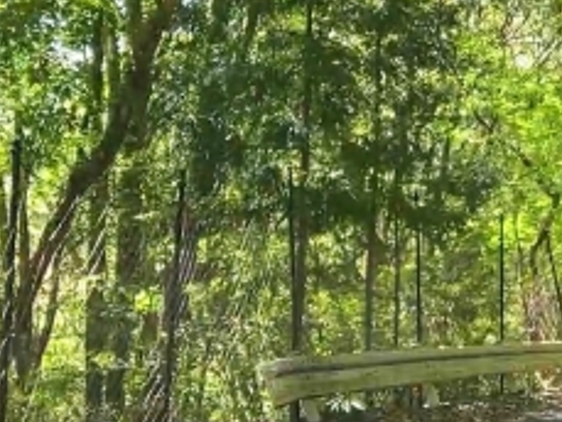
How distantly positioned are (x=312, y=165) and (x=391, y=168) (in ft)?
2.75

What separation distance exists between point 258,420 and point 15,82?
375 centimetres

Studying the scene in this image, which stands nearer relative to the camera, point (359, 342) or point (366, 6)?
point (366, 6)

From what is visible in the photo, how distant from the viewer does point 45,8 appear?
39.5ft

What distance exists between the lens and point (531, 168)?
23609mm

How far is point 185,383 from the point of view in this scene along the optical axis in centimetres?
1238

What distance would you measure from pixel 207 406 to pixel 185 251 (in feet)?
7.82

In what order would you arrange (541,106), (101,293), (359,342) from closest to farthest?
1. (101,293)
2. (359,342)
3. (541,106)

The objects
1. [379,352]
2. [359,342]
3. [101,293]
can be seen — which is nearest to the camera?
[101,293]

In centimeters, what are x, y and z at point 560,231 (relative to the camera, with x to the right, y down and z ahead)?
(481, 36, 2556)

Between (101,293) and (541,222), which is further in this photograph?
(541,222)

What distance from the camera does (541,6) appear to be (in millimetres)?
22415

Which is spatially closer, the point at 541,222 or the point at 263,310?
the point at 263,310

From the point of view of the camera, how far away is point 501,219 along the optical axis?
1980cm

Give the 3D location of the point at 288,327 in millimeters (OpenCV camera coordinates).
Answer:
(79, 1183, 15213)

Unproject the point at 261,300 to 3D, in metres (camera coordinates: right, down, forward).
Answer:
(-0.19, 0.87, 14.61)

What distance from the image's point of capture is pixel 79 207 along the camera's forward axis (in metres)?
11.6

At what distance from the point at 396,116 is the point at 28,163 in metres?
3.70

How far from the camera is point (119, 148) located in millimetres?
12566

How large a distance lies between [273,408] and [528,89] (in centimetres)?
1049

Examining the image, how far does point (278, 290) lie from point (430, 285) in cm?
594

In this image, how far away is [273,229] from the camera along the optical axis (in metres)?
14.6

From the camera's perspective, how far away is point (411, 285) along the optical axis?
20.1 m
